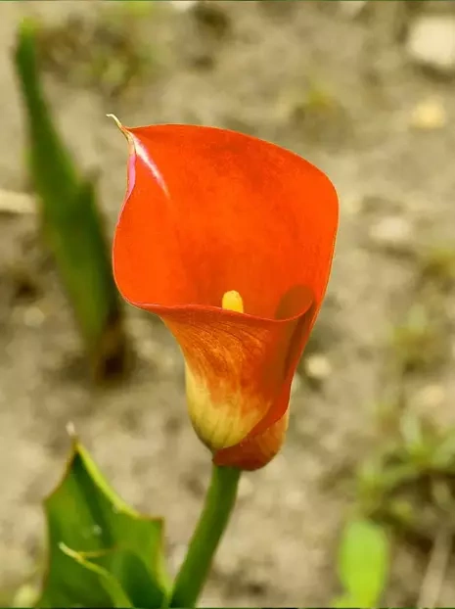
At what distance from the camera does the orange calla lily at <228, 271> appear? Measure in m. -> The camera is 0.334 m from the orange calla lily at <228, 271>.
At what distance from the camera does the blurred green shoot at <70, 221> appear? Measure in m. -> The camera is 0.491 m from the blurred green shoot at <70, 221>.
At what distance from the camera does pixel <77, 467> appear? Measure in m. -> The camera is 0.371 m from pixel <77, 467>.
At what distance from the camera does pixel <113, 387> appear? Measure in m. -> The camera is 0.552 m from pixel <113, 387>.
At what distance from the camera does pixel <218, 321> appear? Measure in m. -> The camera is 0.298 m from pixel <218, 321>.
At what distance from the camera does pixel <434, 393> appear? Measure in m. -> The camera is 0.550 m from pixel <434, 393>.
